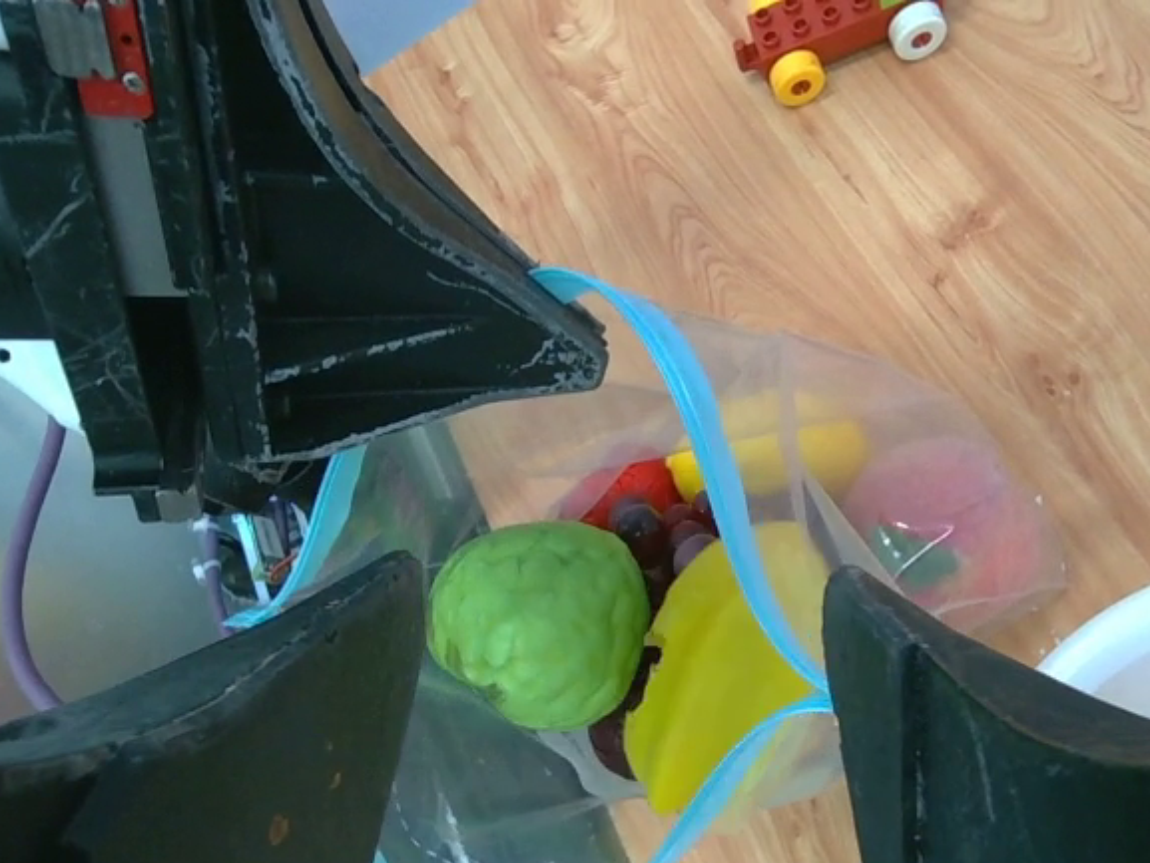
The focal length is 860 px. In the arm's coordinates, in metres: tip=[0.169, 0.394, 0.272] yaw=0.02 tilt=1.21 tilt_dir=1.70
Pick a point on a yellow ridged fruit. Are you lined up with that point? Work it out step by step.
Yellow ridged fruit: pixel (716, 668)
Where the gripper would land if lowered straight down: (749, 651)
Error right in the picture ≈ -0.010 m
Error up in the picture ≈ -0.005 m
Picture right, in the arm's axes = (cos(yaw), sin(yaw)) = (cos(0.02), sin(0.02)) = (1.000, 0.020)
Picture up, in the arm's axes = (-sin(yaw), cos(yaw)) = (-0.020, 1.000)
Move = error right × picture right + error up × picture up = -0.010 × (1.000, 0.020) + (-0.005) × (-0.020, 1.000) = (-0.010, -0.005) m
New position = tip + move = (0.169, 0.394) + (-0.010, -0.005) = (0.159, 0.389) m
Distance to move = √((-0.010)² + (-0.005)²) = 0.011 m
Lined up (within 0.02 m)? 0.011 < 0.02, so yes
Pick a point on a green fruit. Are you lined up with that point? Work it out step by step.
Green fruit: pixel (543, 622)
Where the gripper would land if lowered straight down: (749, 651)
Error right in the picture ≈ -0.061 m
Error up in the picture ≈ 0.009 m
Picture right, in the arm's axes = (cos(yaw), sin(yaw)) = (cos(0.02), sin(0.02)) = (1.000, 0.020)
Picture up, in the arm's axes = (-sin(yaw), cos(yaw)) = (-0.020, 1.000)
Move = error right × picture right + error up × picture up = -0.061 × (1.000, 0.020) + 0.009 × (-0.020, 1.000) = (-0.061, 0.008) m
New position = tip + move = (0.169, 0.394) + (-0.061, 0.008) = (0.108, 0.402) m
Distance to move = √((-0.061)² + 0.008²) = 0.062 m
Lined up (within 0.02 m)? 0.062 ≥ 0.02, so no
